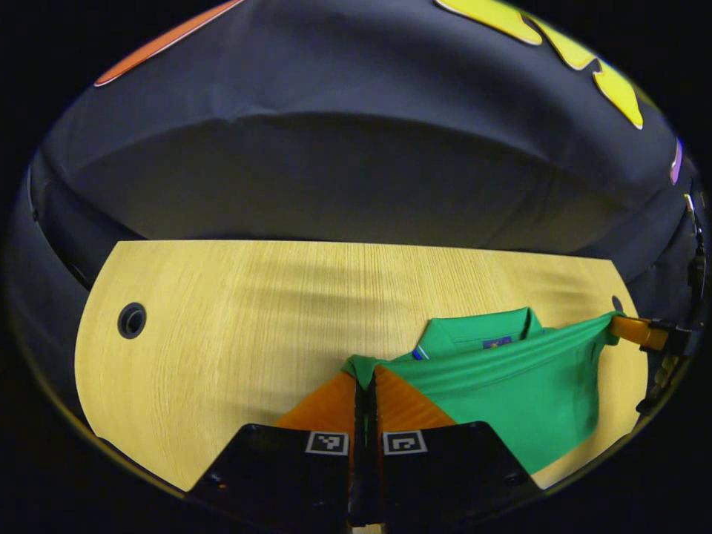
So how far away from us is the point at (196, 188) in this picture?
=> Looks like 19.9 centimeters.
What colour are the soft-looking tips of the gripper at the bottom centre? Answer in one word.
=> Orange
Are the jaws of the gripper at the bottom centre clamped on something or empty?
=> They are clamped on a piece of fabric.
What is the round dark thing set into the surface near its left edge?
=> A hole with a black rim
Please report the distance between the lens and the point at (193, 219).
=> That's 23.8 centimeters.
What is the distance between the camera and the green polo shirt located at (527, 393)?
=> Somewhere near 16.4 centimeters.
